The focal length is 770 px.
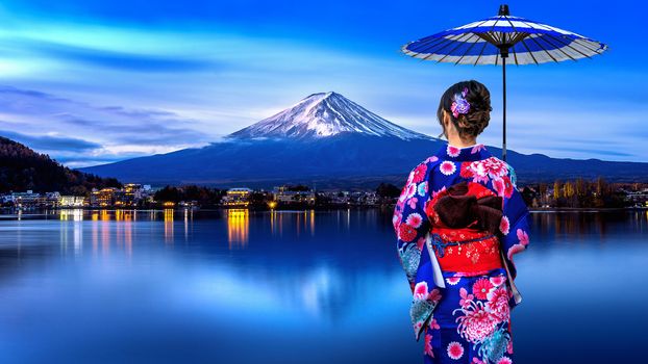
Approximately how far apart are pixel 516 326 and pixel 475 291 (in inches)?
234

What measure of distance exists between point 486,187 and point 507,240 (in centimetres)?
22

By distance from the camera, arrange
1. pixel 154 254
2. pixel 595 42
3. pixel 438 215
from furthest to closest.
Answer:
pixel 154 254
pixel 595 42
pixel 438 215

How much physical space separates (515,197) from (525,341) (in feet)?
16.4

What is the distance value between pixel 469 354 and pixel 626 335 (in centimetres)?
575

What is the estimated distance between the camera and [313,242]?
27.1m

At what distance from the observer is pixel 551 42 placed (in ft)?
15.4

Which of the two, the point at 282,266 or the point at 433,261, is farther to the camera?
the point at 282,266

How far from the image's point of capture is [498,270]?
2.82m

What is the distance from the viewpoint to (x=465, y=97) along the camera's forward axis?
8.86ft

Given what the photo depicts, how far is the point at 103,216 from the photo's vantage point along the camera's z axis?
221 feet

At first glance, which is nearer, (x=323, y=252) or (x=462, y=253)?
(x=462, y=253)

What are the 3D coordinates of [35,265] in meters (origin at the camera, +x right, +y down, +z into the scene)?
(-6.49, 1.89, 17.23)

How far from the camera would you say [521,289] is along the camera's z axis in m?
12.2

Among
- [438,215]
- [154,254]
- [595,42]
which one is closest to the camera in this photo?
[438,215]

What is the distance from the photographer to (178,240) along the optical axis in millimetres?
28219

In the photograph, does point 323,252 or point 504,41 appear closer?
point 504,41

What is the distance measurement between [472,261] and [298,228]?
36.8 m

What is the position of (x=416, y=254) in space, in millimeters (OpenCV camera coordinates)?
(347, 273, 2881)

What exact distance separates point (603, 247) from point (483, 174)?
2139cm

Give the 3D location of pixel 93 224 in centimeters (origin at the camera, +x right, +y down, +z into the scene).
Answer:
(-1410, 258, 4675)

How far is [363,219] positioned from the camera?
5219cm

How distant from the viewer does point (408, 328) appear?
8.48 meters
